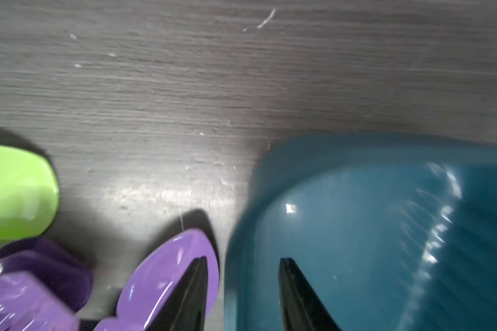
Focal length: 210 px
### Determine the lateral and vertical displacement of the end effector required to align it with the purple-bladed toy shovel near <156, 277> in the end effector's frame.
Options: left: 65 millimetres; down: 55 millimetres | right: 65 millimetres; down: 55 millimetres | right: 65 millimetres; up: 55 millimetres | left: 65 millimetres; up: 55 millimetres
left: 65 millimetres; down: 55 millimetres

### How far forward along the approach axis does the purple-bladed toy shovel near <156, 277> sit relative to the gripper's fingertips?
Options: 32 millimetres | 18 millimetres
32 millimetres

